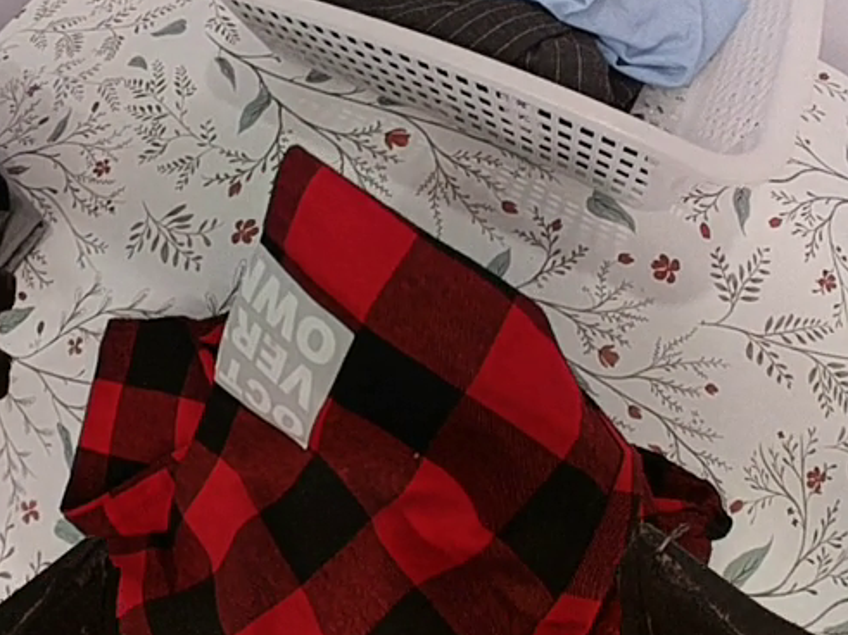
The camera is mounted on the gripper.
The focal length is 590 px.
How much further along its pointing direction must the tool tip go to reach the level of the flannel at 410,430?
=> It's 0.088 m.
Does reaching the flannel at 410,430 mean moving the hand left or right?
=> My answer: right.
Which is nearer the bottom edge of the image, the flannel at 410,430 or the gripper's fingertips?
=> The gripper's fingertips are closer to the bottom edge than the flannel at 410,430.
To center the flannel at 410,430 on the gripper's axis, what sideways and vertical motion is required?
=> The gripper should go 0.016 m to the right and 0.042 m down.
